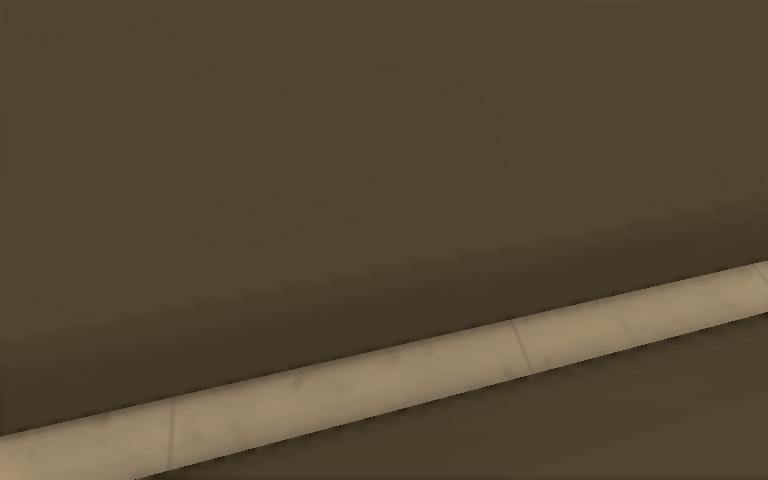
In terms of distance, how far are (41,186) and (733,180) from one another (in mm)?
403

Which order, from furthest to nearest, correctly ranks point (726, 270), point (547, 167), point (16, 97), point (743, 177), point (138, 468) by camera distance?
point (726, 270) > point (138, 468) > point (743, 177) > point (547, 167) > point (16, 97)

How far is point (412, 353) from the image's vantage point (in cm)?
57.7

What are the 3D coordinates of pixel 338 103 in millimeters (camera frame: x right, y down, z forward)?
(-15, -44, 104)

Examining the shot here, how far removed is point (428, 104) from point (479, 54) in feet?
0.071

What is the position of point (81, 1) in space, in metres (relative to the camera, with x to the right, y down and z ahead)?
(-0.063, -0.050, 0.067)

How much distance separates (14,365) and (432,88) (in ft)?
1.153

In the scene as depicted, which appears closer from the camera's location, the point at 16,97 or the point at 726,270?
the point at 16,97

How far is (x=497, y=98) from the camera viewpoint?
0.117 m

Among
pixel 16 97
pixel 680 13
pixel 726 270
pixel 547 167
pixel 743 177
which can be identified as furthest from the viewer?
pixel 726 270

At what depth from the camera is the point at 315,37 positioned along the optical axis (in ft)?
0.277

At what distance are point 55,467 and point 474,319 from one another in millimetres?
657

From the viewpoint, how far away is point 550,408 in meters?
0.098

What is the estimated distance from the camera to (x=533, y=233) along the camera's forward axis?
24.5cm

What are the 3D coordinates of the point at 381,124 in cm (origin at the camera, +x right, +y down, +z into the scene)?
(-0.1, -4.2, 11.6)

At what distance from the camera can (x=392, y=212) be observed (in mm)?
171

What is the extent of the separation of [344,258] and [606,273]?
1.338 feet

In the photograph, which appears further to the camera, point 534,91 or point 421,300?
point 421,300

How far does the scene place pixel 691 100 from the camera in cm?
14.5

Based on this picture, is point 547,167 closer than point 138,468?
Yes

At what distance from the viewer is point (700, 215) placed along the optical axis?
304 millimetres

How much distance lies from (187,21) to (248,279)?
0.504 feet

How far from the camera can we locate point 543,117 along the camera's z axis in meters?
0.132
